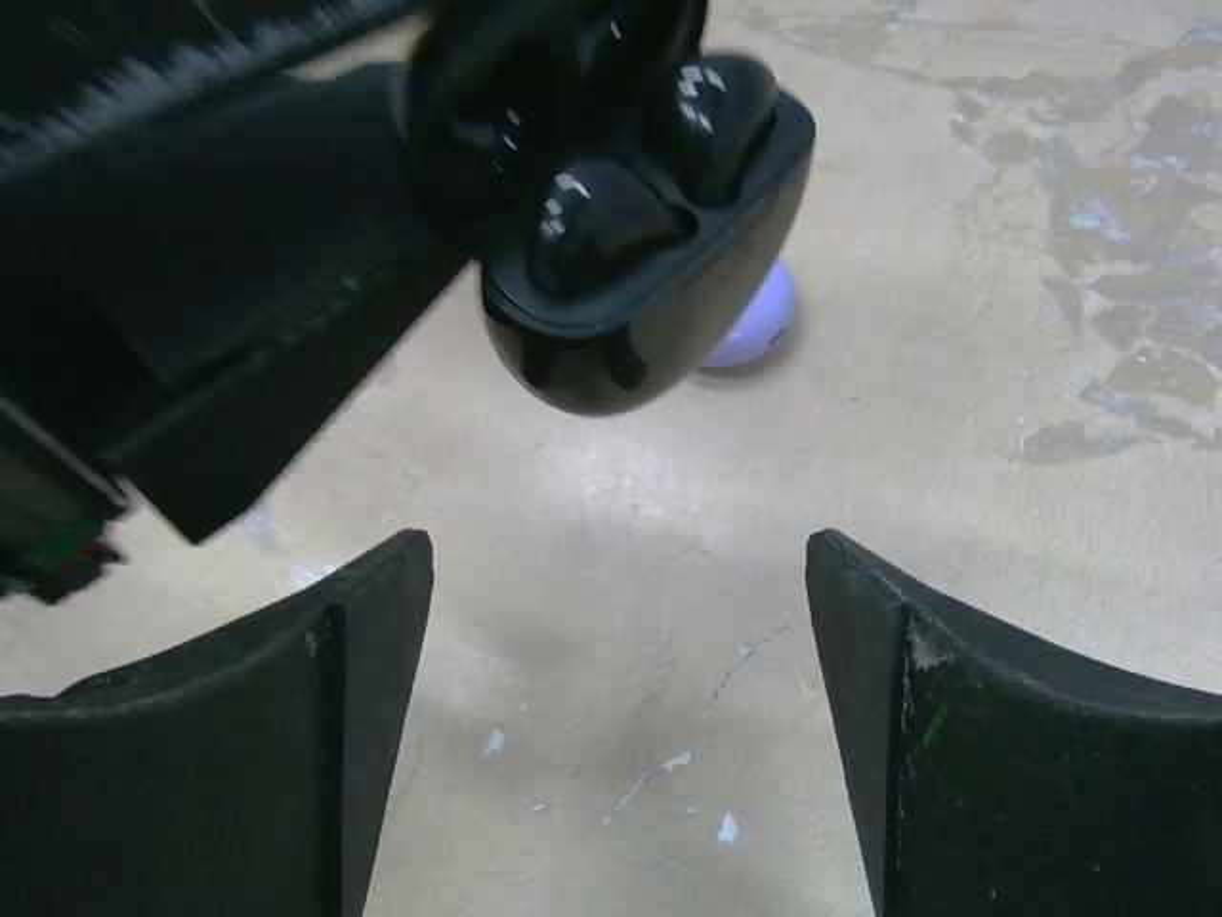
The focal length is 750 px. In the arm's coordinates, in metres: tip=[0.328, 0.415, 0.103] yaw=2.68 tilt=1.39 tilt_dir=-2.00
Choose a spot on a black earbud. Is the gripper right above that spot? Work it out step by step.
Black earbud: pixel (715, 115)
Spot straight below the gripper: (617, 547)
Offset right in the image ≈ 0.027 m
Offset up in the image ≈ 0.017 m
Image right, in the arm's axes = (cos(yaw), sin(yaw)) = (cos(2.68), sin(2.68)) = (-0.895, 0.445)
Image up, in the arm's axes = (-sin(yaw), cos(yaw)) = (-0.445, -0.895)
Move = offset right × image right + offset up × image up = 0.027 × (-0.895, 0.445) + 0.017 × (-0.445, -0.895) = (-0.032, -0.003) m
Goal = tip + move = (0.328, 0.415) + (-0.032, -0.003) = (0.296, 0.412) m
Length of the move = √((-0.032)² + (-0.003)²) = 0.032 m
Lined up (within 0.02 m)? 0.032 ≥ 0.02, so no
